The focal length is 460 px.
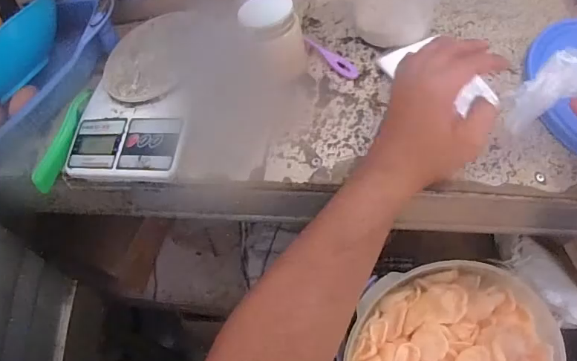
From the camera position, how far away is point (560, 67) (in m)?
0.308

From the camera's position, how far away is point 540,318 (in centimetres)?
44.1

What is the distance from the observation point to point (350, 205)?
1.143 ft

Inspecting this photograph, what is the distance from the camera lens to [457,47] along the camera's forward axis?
36.5 centimetres

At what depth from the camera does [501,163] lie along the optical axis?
388mm

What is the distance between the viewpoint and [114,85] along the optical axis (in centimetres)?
49.2

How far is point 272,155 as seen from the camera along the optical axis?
43.6cm
